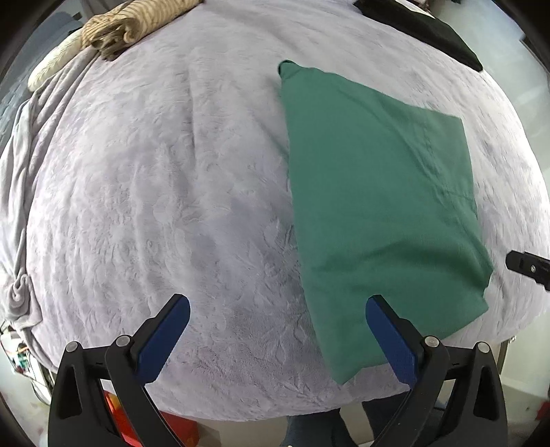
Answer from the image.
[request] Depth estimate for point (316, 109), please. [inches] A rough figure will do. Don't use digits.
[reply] nine inches
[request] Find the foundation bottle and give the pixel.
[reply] not in view
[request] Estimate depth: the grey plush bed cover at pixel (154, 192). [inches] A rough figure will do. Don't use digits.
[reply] eleven inches
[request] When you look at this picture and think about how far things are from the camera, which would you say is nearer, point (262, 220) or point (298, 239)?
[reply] point (298, 239)
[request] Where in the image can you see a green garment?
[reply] (382, 192)
